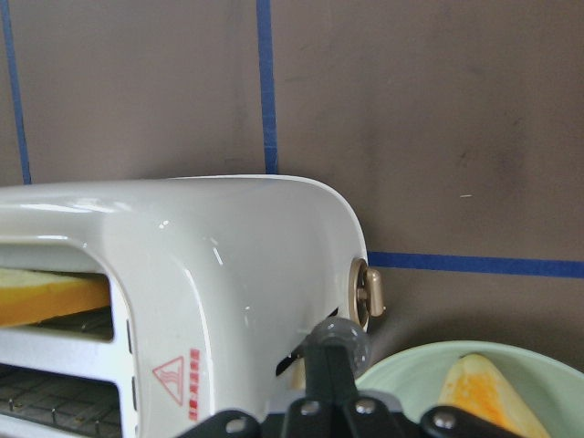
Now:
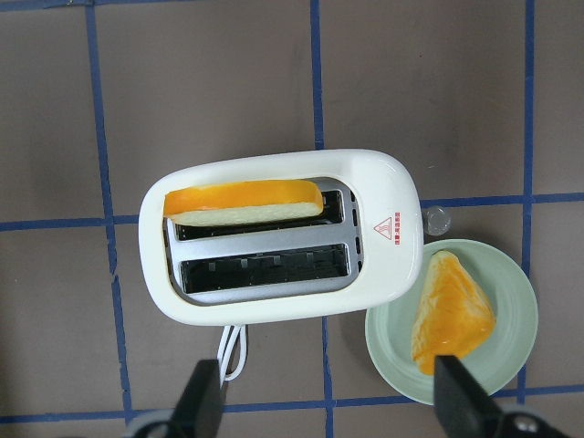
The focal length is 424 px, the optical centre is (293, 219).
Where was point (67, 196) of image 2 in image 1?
hidden
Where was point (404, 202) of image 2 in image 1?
[209, 329]
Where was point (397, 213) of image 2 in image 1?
[194, 352]
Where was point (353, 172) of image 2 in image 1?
[113, 246]
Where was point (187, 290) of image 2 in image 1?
out of view
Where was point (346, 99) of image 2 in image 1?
[311, 73]
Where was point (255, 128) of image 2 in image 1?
[183, 125]
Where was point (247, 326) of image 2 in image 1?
hidden
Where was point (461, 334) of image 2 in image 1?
out of view
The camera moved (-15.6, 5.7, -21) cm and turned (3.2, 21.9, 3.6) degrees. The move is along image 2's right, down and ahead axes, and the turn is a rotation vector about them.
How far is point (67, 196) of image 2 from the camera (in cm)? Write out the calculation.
In image 1: hidden, so can't triangulate
Estimated depth: about 48.4 cm
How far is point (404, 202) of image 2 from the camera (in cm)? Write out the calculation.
In image 1: (209, 329)
Lens distortion: small
With the camera's turn undone = (209, 329) rotated by (-3.2, -21.9, -3.6) degrees = (23, 388)
Parallax in x = 23 - 404 = -381 px
Pixels from centre = 23 - 293 = -270 px
Depth = (focal length * move right - pixels from centre * move ahead) / parallax = (424 * (-15.6) - (-270) * (-21)) / (-381) = (-6614.4 - 5670) / (-381) = -12284.4 / (-381) = 32.2 cm
